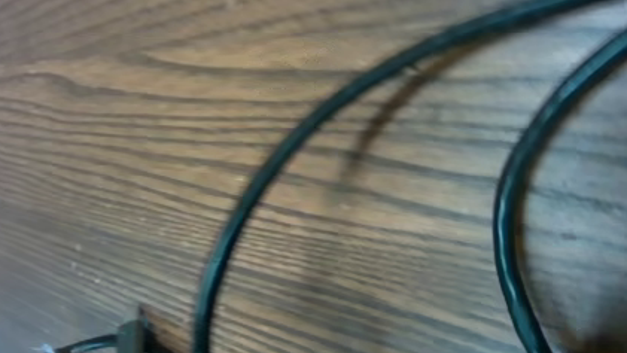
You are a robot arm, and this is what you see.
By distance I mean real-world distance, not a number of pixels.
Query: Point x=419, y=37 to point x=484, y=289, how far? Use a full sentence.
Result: The 3D distance between point x=419, y=37 and point x=484, y=289 comes to 6.4 cm.
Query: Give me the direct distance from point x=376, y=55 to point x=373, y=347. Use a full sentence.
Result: Between point x=376, y=55 and point x=373, y=347, the distance is 8.1 cm.
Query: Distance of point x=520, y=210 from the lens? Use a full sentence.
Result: The distance from the camera to point x=520, y=210 is 10.9 cm.
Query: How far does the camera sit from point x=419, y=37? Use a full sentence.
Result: Along the camera's viewing axis, point x=419, y=37 is 12.2 cm out.
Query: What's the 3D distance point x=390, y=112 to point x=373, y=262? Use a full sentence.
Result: Point x=390, y=112 and point x=373, y=262 sit about 4.1 cm from each other.
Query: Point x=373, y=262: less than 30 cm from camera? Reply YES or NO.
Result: YES
